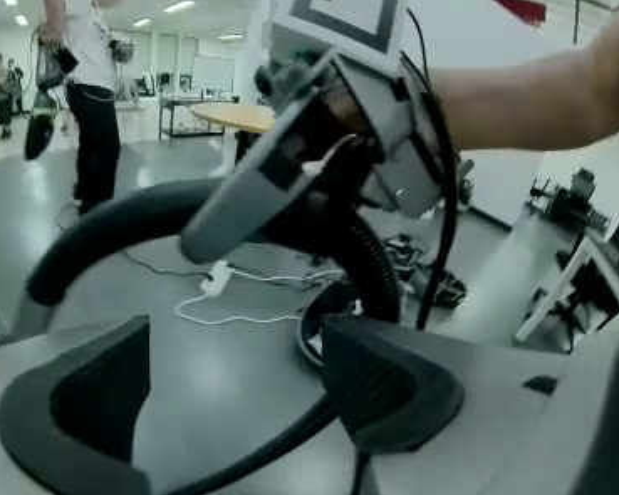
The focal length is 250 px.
Prompt: What's the camera's distance to the spot at pixel (81, 165), in m? Just the number.
Response: 1.20

Prompt: What's the z-distance of the spot at pixel (41, 177) from the camera, in m? Just the number.
Response: 1.41

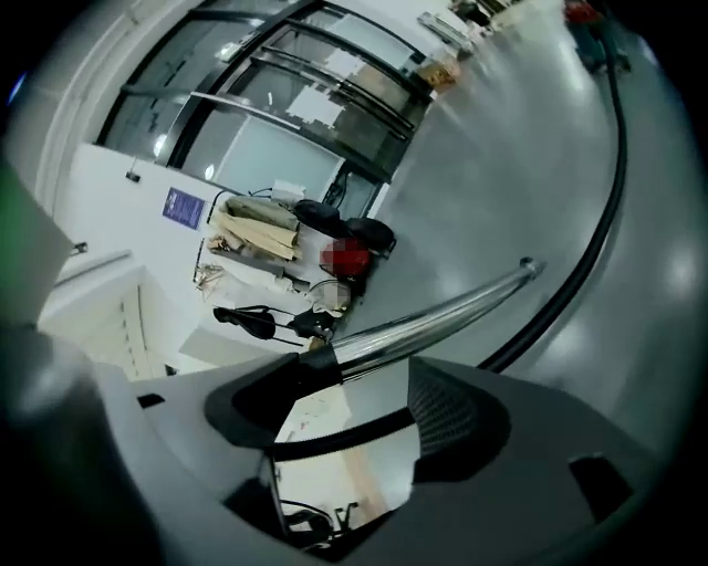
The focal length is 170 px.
Prompt: What's the camera's distance to the spot at pixel (420, 239), in m? Just the number.
Response: 1.16

Prompt: What's the z-distance of the spot at pixel (256, 248) from the camera, in m? Just the number.
Response: 1.25

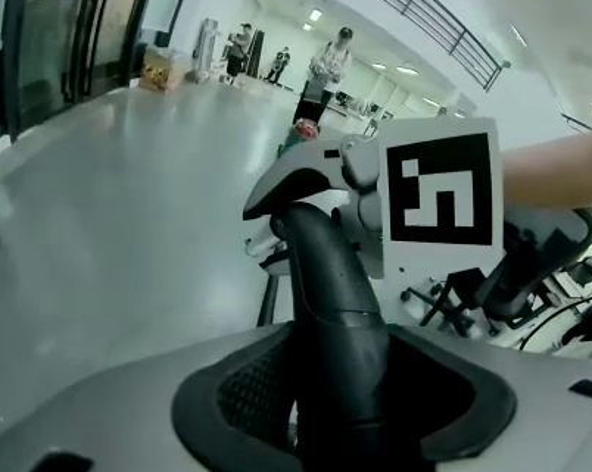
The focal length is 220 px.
Prompt: What's the camera's distance to the spot at pixel (256, 174), in m? Just the number.
Response: 1.88

Prompt: What's the z-distance of the spot at pixel (174, 324) from the camera, in m? Just the number.
Response: 0.83

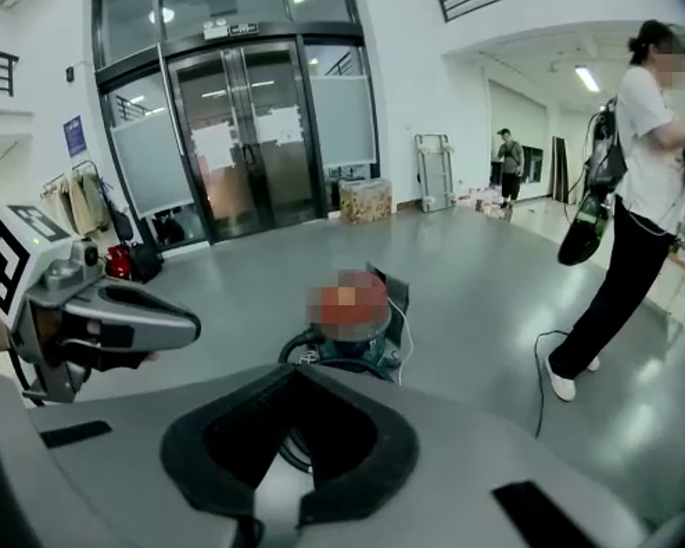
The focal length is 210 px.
Prompt: What's the camera's distance to the spot at pixel (465, 296), in m? Just the number.
Response: 1.45

Prompt: What's the z-distance of the spot at pixel (330, 144) from the camera, in m? Just the number.
Response: 2.60

